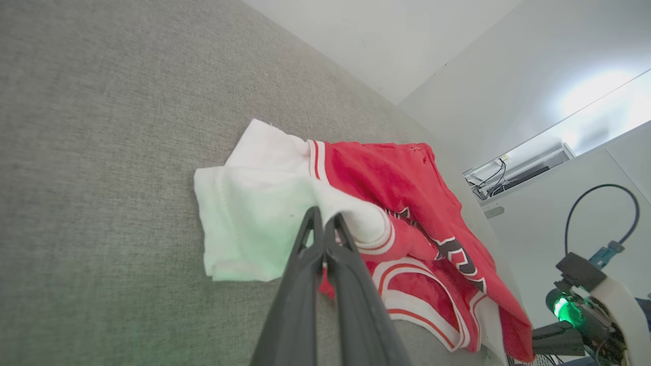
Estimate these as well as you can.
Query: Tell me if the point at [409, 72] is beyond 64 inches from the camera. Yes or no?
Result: No.
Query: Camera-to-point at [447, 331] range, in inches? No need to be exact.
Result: 9 inches.
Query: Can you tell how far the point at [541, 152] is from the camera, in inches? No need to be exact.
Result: 54 inches.
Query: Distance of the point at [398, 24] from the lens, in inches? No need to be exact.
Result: 22 inches.
